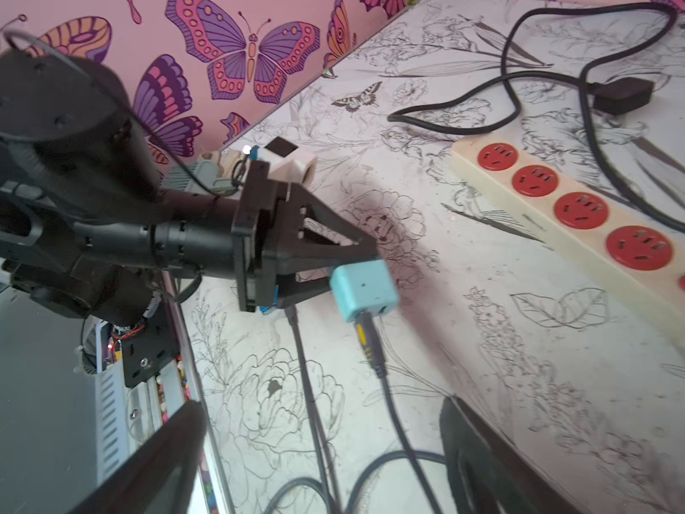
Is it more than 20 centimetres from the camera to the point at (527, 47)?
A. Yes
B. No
A
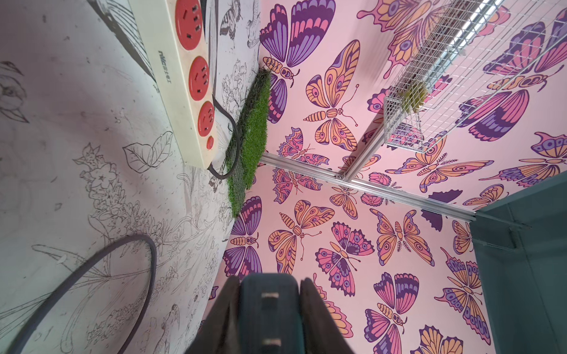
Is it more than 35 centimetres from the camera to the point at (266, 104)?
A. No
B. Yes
B
